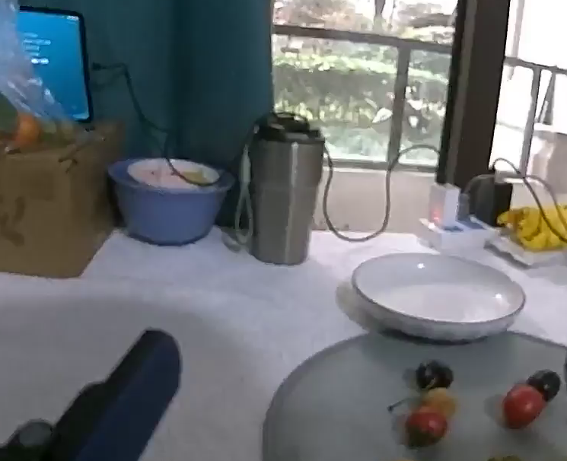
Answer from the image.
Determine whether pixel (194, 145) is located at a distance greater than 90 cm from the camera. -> no
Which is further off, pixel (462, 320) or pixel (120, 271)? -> pixel (120, 271)
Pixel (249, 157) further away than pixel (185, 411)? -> yes
